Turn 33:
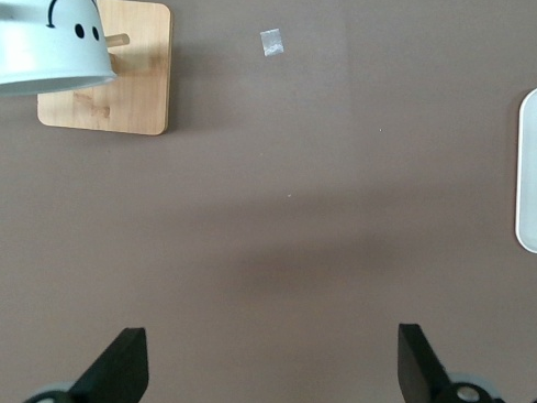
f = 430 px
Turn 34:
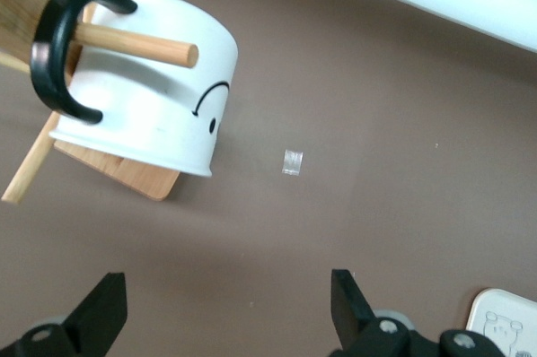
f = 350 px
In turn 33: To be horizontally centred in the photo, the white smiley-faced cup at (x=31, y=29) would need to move right.
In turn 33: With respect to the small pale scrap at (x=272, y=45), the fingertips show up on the right side of the frame.
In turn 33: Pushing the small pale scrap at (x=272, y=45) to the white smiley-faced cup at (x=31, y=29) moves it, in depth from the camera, closer
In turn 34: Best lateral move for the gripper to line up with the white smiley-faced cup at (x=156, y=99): left.
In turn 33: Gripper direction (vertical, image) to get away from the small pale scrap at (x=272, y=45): down.
